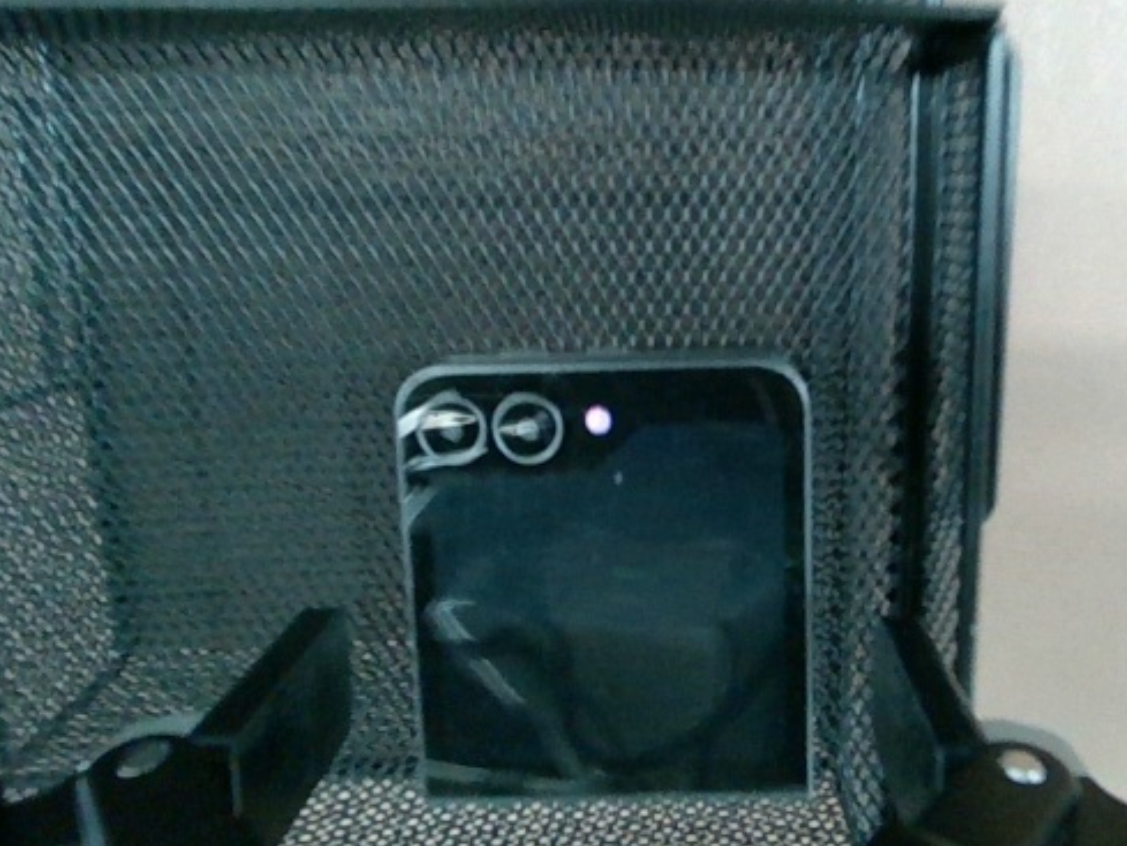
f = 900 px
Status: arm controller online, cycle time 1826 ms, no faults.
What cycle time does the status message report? 1826 ms
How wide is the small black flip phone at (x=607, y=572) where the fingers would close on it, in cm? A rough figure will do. 7 centimeters.
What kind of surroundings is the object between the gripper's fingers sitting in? It is inside a dark mesh basket or tray.
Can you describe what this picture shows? A glossy black phone with two round camera lenses stands in a dark mesh container, with black gripper fingers at the lower left and right.
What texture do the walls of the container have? They have a fine mesh texture full of tiny holes.
